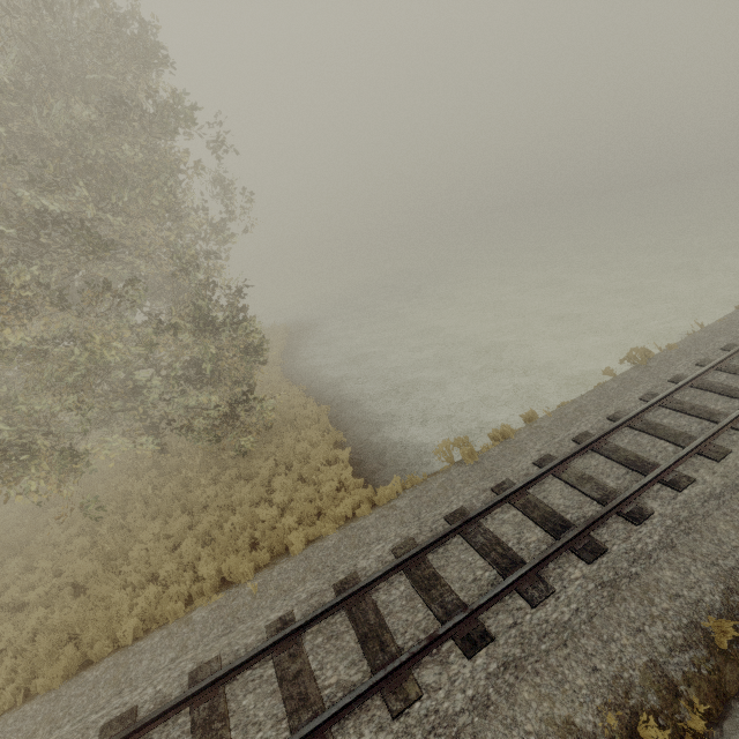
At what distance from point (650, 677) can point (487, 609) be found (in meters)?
2.29

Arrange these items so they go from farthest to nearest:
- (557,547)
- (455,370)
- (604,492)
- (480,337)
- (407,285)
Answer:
1. (407,285)
2. (480,337)
3. (455,370)
4. (604,492)
5. (557,547)

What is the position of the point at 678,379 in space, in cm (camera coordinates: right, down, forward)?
(928, 29, 1110)

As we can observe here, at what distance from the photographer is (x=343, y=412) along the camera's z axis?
15477 millimetres

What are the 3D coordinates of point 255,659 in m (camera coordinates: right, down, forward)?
(-1.99, 5.08, 6.46)

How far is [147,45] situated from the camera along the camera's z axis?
34.1ft

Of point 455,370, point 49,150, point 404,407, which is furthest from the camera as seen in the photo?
point 455,370

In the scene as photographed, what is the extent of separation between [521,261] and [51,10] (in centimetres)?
3436

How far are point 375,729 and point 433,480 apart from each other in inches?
211

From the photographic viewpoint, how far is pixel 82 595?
29.0 feet

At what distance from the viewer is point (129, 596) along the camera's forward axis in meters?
8.90

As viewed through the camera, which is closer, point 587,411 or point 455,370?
point 587,411

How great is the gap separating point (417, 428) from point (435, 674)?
8.07m

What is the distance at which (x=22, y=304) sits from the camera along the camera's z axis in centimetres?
712

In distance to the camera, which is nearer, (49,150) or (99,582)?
(49,150)

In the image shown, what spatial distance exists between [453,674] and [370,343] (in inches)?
727

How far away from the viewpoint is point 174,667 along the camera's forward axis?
6770 millimetres

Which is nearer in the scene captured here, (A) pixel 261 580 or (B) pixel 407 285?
(A) pixel 261 580

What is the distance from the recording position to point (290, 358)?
23.3 meters

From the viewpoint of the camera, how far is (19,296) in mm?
7074
